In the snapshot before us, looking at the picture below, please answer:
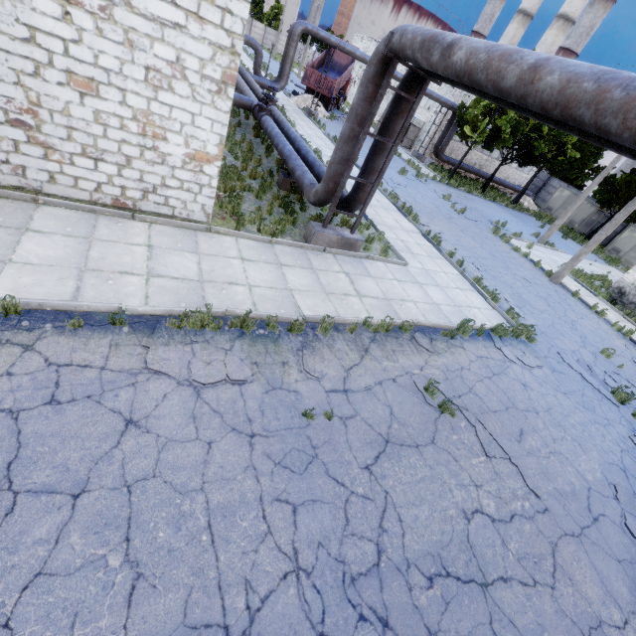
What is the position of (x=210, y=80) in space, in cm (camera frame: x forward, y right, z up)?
(634, -215, 472)

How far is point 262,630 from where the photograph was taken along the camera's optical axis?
10.4ft

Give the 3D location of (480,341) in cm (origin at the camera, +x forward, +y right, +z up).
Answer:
(928, 474, -68)

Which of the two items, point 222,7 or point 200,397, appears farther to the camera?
point 222,7

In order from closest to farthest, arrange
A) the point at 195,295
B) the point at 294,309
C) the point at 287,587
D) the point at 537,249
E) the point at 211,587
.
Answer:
the point at 211,587, the point at 287,587, the point at 195,295, the point at 294,309, the point at 537,249

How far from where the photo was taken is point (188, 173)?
7398 mm

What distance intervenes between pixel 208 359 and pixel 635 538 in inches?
331

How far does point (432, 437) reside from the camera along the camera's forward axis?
5.88 metres

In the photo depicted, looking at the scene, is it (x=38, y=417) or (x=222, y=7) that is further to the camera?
(x=222, y=7)

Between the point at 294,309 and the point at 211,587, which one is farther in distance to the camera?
the point at 294,309

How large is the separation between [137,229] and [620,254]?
44126 mm

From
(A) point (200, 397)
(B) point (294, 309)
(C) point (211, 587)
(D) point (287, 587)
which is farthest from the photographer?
(B) point (294, 309)

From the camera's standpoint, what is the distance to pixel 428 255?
508 inches

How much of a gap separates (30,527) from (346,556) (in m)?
3.38

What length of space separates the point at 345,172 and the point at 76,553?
8707 millimetres

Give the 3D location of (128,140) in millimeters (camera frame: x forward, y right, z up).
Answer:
(6602, -3930, 3682)

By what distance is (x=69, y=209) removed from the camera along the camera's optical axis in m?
6.70

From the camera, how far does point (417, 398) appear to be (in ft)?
21.3

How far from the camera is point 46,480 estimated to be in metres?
3.38

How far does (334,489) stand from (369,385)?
7.04 feet

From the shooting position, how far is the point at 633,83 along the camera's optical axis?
3.29 meters

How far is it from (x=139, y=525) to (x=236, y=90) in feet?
79.3

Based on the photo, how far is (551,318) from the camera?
12969mm
